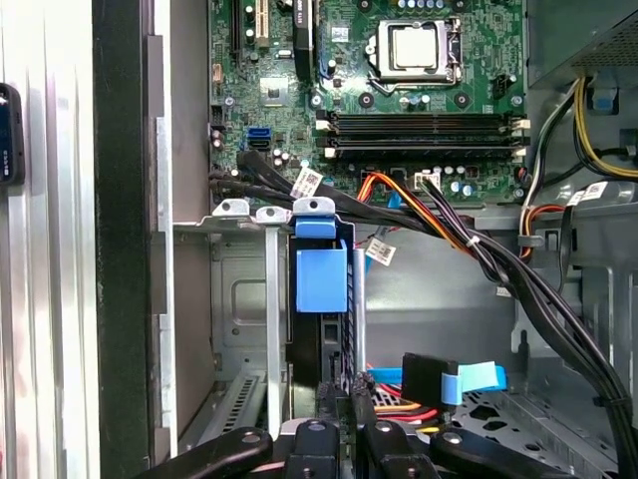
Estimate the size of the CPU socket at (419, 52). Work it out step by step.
Physical span ≈ 7.3 cm
Edges: (366, 54), (460, 51)
Span in pixels = √((460 − 366)² + (54 − 51)²) = 94 px
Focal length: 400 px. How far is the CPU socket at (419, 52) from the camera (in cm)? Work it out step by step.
Depth = focal length × physical span / span in pixels = 400 × 7.3 / 94 = 31.1 cm
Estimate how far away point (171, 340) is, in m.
0.153
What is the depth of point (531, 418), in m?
0.247
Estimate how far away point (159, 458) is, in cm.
15.1
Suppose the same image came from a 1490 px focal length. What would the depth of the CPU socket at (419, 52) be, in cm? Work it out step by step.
Depth = focal length × physical span / span in pixels = 1490 × 7.3 / 94 = 115.7 cm
